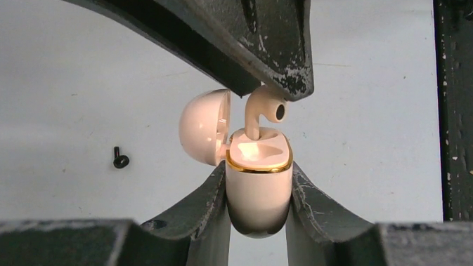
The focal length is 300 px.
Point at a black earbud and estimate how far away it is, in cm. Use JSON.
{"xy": [119, 161], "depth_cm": 37.5}
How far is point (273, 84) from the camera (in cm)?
11.2
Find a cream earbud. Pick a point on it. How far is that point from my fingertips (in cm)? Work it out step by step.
Where the fingertips would meet: pixel (261, 169), depth ≈ 14.9 cm
Cream earbud: pixel (264, 105), depth ≈ 12.0 cm
Forward = object depth - fingertip depth = 12.0 - 14.9 = -2.9 cm
Right of the fingertips ≈ 0.2 cm
Down from the fingertips ≈ -2.9 cm
Distance = √(forward² + right² + down²) = √((-2.9)² + 0.2² + (-2.9)²) = 4.1 cm
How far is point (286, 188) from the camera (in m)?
0.097
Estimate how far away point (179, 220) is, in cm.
7.9
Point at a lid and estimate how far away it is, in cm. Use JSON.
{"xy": [203, 126], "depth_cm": 9.2}
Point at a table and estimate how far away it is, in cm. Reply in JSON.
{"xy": [48, 88], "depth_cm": 42.6}
